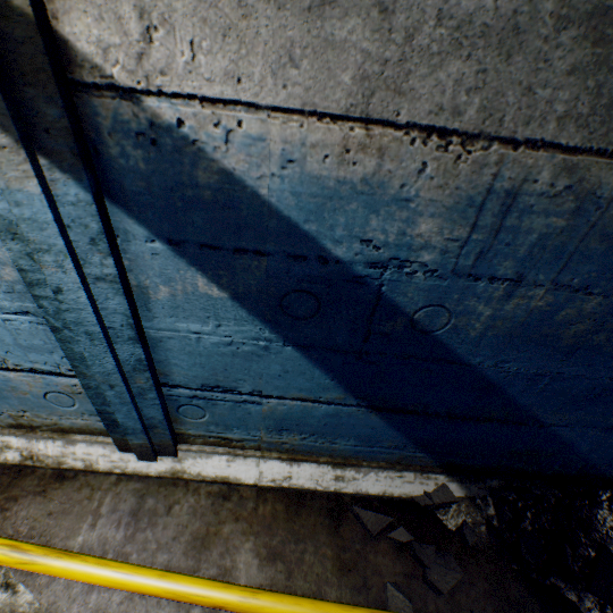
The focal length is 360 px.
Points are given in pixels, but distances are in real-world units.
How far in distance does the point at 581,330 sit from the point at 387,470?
104 cm

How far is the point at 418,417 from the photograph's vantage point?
1397 mm

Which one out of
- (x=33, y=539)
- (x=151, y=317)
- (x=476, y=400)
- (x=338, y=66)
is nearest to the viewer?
(x=338, y=66)

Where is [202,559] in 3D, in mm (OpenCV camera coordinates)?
(-420, 1022, 1494)

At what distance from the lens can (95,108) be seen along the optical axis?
2.28ft

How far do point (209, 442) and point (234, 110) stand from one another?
139 cm

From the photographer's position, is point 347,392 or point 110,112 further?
point 347,392

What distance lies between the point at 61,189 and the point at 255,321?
0.56 metres

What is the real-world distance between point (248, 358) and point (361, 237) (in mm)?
575

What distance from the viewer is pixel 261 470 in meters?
1.68

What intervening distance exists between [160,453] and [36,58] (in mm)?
1502

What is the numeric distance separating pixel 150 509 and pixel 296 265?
1365 mm

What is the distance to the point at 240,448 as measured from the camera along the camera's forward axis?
65.3 inches

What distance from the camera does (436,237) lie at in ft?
2.79

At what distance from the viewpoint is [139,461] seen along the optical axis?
1.66m

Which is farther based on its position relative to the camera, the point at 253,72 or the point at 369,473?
the point at 369,473

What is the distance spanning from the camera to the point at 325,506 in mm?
1675

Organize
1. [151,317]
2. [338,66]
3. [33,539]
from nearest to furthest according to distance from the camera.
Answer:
[338,66] < [151,317] < [33,539]

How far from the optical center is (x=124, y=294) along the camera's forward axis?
98cm

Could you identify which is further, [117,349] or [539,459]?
[539,459]

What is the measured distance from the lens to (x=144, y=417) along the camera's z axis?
4.68 ft

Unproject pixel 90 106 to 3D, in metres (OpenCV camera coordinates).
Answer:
(-0.41, -0.38, 0.69)

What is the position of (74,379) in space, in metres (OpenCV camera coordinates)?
(-0.84, 0.27, 1.34)
